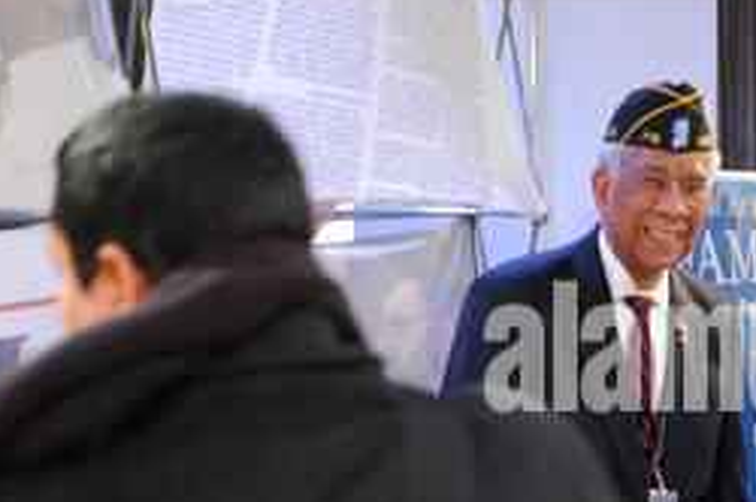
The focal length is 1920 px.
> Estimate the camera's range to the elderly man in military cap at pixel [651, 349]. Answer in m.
2.879m.
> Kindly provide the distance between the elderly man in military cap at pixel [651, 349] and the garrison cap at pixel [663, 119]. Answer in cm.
34.6cm.
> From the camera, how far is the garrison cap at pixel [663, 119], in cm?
288.8cm.
